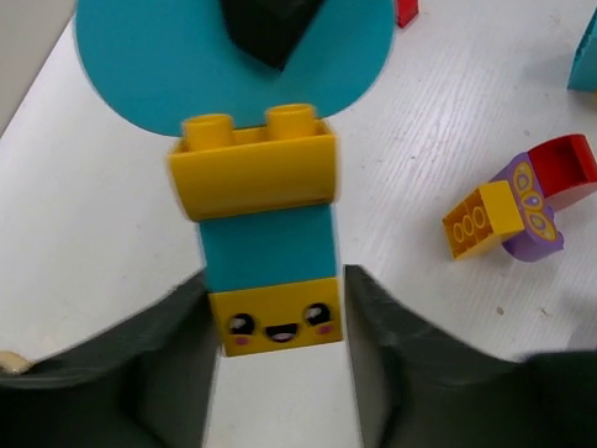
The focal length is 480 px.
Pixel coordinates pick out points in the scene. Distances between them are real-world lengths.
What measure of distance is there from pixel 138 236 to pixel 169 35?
1.133 feet

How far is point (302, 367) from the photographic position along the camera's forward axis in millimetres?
353

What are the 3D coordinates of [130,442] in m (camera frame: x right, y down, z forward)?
(-0.026, 0.034, 0.075)

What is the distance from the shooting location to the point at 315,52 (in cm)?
9.5

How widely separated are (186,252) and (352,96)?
1.052 ft

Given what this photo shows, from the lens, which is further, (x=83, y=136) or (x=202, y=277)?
(x=83, y=136)

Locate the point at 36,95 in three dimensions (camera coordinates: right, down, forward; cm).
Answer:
(-26.6, -13.0, 48.6)

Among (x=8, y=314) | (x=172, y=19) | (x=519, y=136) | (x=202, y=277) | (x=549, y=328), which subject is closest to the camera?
(x=172, y=19)

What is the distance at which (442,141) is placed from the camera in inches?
14.30

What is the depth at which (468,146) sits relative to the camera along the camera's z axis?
0.357 meters

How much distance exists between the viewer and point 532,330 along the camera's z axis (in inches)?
12.49

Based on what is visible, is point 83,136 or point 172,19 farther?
point 83,136

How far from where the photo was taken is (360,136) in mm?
382

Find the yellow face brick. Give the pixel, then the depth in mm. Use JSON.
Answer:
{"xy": [274, 319], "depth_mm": 118}

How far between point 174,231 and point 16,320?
0.170m

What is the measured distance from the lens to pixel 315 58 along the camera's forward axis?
0.313ft

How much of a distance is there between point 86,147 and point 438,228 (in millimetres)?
327

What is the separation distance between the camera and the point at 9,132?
0.485m
